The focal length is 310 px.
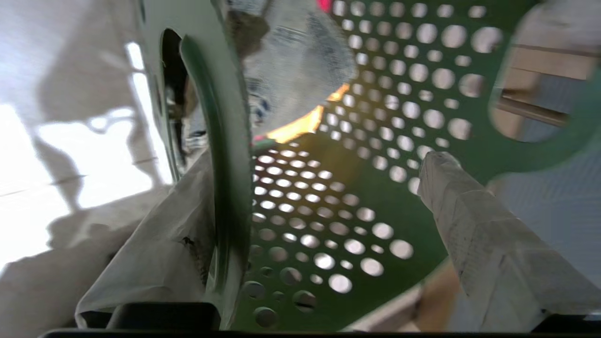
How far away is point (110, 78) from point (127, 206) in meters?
0.192

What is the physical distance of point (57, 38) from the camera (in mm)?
351

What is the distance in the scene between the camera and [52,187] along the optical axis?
40.4 centimetres

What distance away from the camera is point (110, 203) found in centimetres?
45.4

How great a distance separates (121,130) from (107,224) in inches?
5.93

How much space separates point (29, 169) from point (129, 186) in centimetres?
11.7

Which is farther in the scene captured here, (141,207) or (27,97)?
(141,207)

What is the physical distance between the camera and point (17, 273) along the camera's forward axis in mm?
420

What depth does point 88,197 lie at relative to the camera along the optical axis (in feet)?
1.423

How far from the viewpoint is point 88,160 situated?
16.39 inches

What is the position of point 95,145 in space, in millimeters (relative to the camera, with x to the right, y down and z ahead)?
(-281, -35, 414)

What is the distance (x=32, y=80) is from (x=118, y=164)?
0.450ft

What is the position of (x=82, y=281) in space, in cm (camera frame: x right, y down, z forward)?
(-33.9, 17.2, 46.9)

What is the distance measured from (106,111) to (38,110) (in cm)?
7.0

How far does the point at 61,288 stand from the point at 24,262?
0.219ft

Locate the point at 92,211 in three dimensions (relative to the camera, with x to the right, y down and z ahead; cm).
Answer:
(-30.5, 5.8, 44.3)

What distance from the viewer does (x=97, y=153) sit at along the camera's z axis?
1.375ft

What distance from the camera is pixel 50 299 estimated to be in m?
0.454

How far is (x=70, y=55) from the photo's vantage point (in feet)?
1.191
